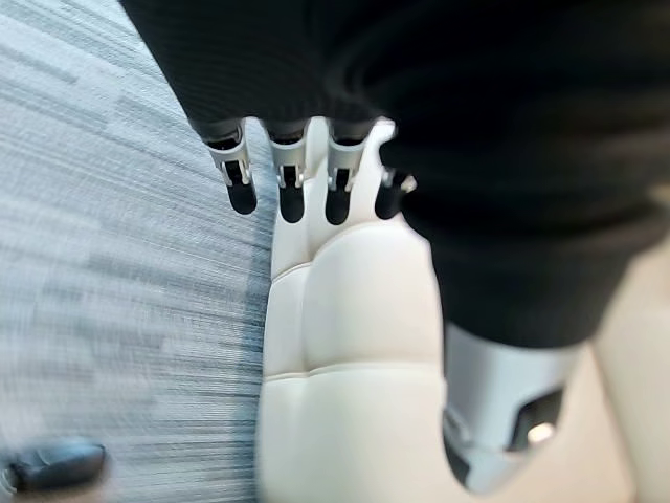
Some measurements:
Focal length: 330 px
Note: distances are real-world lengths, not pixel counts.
what is distance between the spot at pixel (295, 359) and the spot at pixel (143, 212) Answer: 39.5 centimeters.
How much distance separates the camera from the spot at pixel (95, 121)? Answer: 61.7 centimeters.
The spot at pixel (17, 71): less than 100 centimeters from camera? Return a boolean. Answer: True
Distance from the spot at pixel (95, 121) to the spot at pixel (17, 71)? Answer: 14.1 centimeters.
